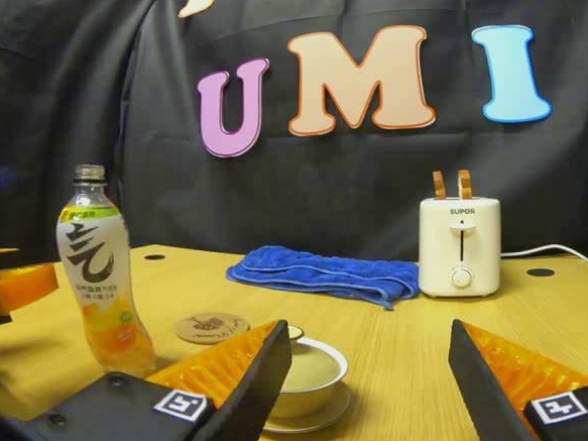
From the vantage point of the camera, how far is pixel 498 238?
0.385m

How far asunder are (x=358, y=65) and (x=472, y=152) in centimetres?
39.6

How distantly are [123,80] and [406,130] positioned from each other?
1118mm

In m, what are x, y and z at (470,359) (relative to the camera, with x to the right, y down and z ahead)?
(0.066, 0.067, 0.106)

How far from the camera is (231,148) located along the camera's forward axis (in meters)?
0.885

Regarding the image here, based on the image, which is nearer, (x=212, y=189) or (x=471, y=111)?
(x=471, y=111)

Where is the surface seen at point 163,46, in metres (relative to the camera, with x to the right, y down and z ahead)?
(-0.568, -0.729, 1.036)

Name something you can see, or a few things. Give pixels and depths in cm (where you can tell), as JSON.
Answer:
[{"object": "bottle", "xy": [99, 274]}, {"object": "folded blue cloth", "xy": [320, 274], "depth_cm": 51.3}, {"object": "teacup", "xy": [315, 372], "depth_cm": 19.5}, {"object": "white toaster", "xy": [460, 246], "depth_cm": 39.1}]

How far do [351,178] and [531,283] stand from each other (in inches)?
19.23

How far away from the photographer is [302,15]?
80.8cm

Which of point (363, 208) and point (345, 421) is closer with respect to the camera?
point (345, 421)

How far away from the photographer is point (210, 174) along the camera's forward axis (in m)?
0.919

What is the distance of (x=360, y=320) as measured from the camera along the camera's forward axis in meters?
0.383

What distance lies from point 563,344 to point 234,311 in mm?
400

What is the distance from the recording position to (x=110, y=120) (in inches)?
40.84

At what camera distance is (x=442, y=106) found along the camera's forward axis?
2.166 ft

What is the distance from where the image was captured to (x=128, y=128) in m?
1.062

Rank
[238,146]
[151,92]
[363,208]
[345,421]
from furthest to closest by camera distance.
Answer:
[151,92] → [238,146] → [363,208] → [345,421]
